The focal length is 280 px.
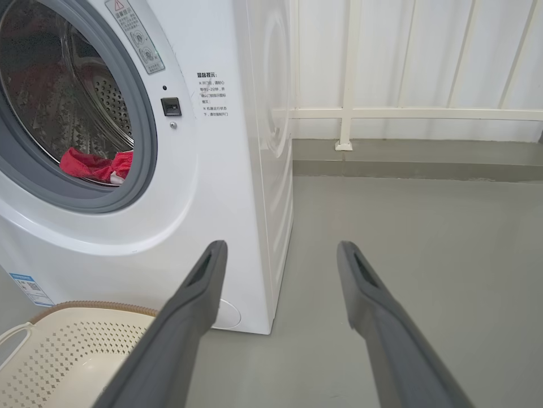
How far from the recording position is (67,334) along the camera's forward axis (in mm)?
495

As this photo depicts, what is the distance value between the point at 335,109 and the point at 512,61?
602mm

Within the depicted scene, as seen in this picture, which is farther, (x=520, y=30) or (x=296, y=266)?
(x=520, y=30)

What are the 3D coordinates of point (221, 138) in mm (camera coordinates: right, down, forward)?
(-57, -74, 315)

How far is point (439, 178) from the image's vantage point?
38.62 inches

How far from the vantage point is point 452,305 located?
56.4 centimetres

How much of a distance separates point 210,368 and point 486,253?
0.679 m

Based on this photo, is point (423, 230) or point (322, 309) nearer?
point (322, 309)

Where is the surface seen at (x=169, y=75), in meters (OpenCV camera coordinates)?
(-0.112, -0.140, 0.302)

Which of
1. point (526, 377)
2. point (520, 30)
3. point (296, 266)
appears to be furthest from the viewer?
point (520, 30)

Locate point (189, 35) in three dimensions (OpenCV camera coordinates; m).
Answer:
(-0.078, -0.160, 0.262)

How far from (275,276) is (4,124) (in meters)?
0.517

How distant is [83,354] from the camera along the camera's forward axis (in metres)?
0.518

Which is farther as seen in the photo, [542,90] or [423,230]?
[542,90]

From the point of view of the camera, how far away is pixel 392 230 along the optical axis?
2.536 feet

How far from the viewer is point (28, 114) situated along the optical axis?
47.5 cm

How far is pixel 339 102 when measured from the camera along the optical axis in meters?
1.045

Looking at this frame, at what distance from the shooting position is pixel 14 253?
20.28 inches

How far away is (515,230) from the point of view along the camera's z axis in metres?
0.731

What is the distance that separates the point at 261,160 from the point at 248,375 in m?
0.373

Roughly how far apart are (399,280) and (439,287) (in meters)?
0.082

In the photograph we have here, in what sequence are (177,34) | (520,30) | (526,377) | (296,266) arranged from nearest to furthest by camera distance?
(177,34) < (526,377) < (296,266) < (520,30)

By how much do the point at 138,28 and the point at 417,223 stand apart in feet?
2.572
